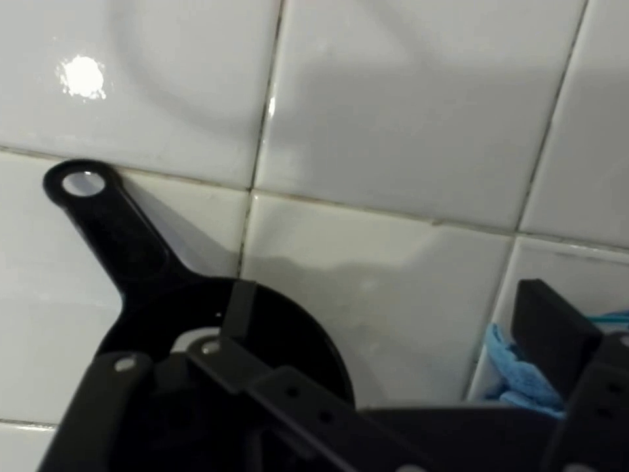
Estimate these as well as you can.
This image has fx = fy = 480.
The camera is separated from the blue cloth at 521,377 by 18.4 centimeters.
The camera is separated from the short holed handle at 119,229 by 16.7 centimeters.
The camera is separated from point 257,366 by 10.5 centimeters.
The camera is separated from point 520,136 by 19.0 centimeters.
The camera is separated from point 346,86 by 17.5 centimeters.
The camera is separated from point 337,219 by 18.8 centimeters.
The photo places point 257,58 at a depth of 16.8 centimeters.
